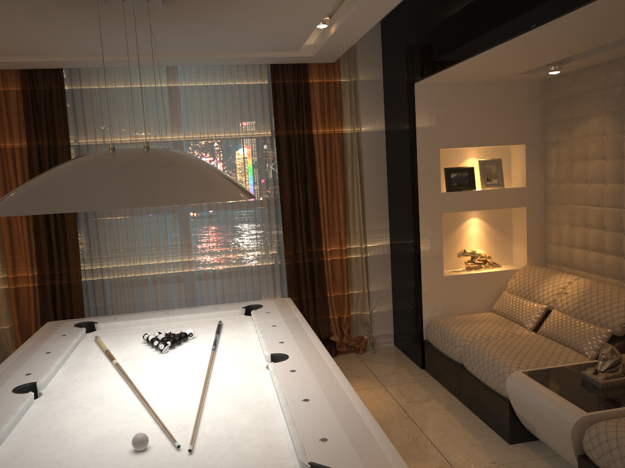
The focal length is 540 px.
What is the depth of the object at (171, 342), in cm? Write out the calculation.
Edges: (142, 338), (194, 334)
Actual size ≈ 29.1 cm
Size in the image = √((194 − 142)² + (338 − 334)²) = 52 px
Distance = focal length × actual size / size in the image = 540 × 29.1 / 52 = 302.2 cm
